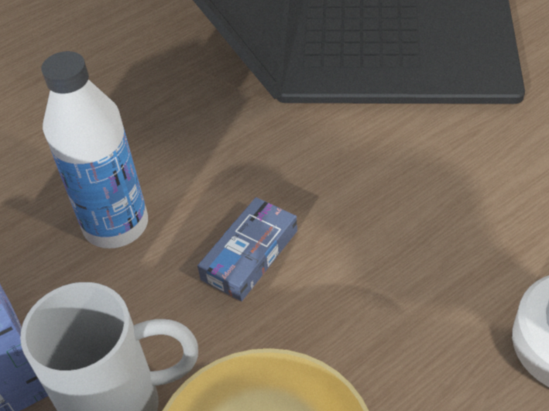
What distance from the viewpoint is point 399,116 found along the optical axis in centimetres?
77.1

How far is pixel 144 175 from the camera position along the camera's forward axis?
2.438 feet

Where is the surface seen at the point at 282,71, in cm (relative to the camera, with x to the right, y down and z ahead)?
(0.7, -12.9, 80.2)

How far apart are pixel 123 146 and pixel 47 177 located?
14.9 cm

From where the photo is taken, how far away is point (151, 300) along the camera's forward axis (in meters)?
0.66

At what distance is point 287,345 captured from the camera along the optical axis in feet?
2.04

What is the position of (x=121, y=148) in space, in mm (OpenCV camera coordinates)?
(-115, -43, 629)

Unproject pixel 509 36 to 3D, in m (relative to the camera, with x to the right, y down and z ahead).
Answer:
(0.231, -0.166, 0.817)

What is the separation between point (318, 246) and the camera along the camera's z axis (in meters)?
0.68

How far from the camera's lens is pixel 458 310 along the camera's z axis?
2.076 feet

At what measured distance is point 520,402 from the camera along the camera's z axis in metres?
0.58

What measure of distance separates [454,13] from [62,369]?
52.5cm

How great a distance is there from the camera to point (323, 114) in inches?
30.66

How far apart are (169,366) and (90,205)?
5.53 inches

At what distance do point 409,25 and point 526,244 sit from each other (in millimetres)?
278

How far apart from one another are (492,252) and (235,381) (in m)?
0.24

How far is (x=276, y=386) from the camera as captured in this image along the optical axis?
0.57 m
